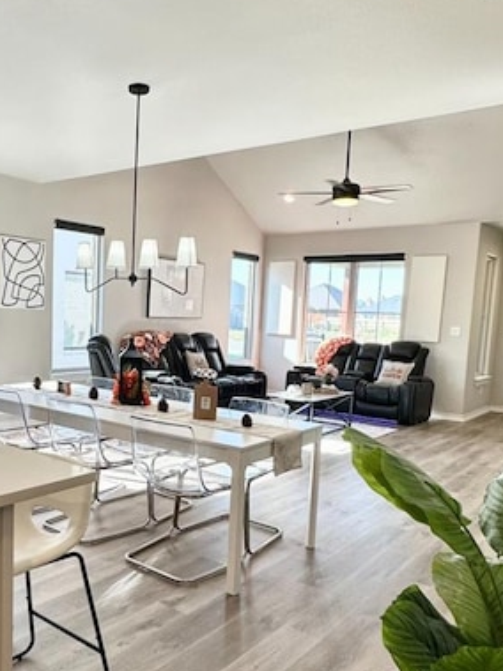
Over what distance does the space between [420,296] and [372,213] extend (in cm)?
134

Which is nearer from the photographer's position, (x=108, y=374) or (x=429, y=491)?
(x=429, y=491)

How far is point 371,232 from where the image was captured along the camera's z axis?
994cm

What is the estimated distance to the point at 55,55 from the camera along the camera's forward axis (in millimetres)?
3527

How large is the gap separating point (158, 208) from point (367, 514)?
213 inches

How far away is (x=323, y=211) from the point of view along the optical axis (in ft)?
31.7

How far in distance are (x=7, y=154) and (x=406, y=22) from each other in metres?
3.80

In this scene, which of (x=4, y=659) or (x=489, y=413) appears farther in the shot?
(x=489, y=413)

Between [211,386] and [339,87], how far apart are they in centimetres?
199

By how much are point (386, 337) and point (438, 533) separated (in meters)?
8.67

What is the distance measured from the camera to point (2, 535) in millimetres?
1450

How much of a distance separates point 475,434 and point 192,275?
4233 mm

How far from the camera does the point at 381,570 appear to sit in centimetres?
357

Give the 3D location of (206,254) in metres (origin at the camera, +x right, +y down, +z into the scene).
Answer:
(-0.75, -1.16, 9.51)

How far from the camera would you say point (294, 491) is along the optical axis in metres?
5.02

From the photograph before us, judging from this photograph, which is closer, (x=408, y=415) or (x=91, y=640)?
(x=91, y=640)

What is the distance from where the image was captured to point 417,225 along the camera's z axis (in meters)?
9.46

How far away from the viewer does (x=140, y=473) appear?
12.3ft

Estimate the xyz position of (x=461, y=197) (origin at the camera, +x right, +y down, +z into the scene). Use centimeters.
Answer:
(250, -166, 860)

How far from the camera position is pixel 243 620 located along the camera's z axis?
2795mm

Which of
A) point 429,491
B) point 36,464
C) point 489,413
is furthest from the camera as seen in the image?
point 489,413

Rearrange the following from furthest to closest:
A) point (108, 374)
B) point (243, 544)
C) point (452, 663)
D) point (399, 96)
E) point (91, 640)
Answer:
point (108, 374), point (399, 96), point (243, 544), point (91, 640), point (452, 663)

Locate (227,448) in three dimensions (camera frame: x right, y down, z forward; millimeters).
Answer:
(-139, 578, 3112)
